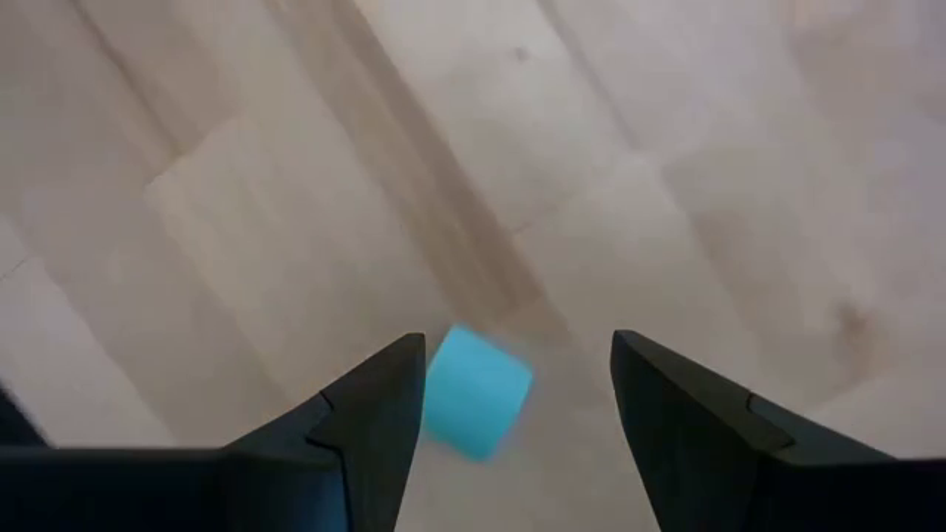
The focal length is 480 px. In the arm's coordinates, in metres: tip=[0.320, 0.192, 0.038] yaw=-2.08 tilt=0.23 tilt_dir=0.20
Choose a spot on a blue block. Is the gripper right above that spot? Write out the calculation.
Blue block: pixel (478, 379)
Going straight down, the gripper lands at: (528, 303)
Gap right in the image ≈ -0.014 m
Gap up in the image ≈ -0.020 m
Image right, in the arm's axes = (cos(yaw), sin(yaw)) = (cos(-2.08), sin(-2.08)) = (-0.487, -0.873)
Image up, in the arm's axes = (-sin(yaw), cos(yaw)) = (0.873, -0.487)
Move = gap right · image right + gap up · image up = -0.014 · (-0.487, -0.873) + (-0.020) · (0.873, -0.487) = (-0.011, 0.022) m
Target = tip + move = (0.320, 0.192) + (-0.011, 0.022) = (0.309, 0.214) m
Length of the move = √((-0.011)² + 0.022²) = 0.025 m
Lined up (within 0.02 m)? 0.025 ≥ 0.02, so no
